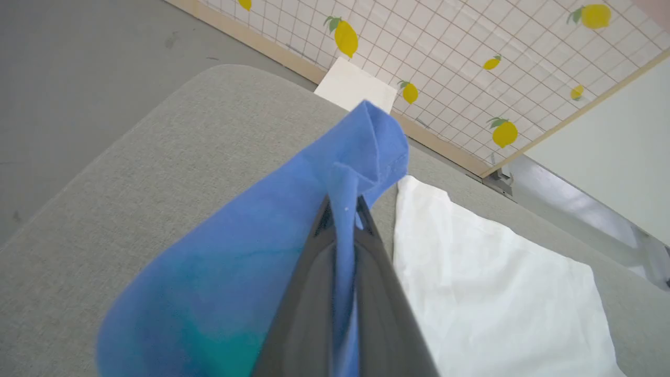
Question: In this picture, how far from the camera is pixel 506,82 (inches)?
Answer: 28.4 in

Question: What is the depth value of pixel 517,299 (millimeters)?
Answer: 308 mm

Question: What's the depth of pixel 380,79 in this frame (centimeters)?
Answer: 84.6 cm

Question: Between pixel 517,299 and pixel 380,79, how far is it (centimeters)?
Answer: 72.2 cm

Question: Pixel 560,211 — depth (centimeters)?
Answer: 109.0 cm

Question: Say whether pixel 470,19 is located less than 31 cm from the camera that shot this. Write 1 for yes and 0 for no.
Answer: 0

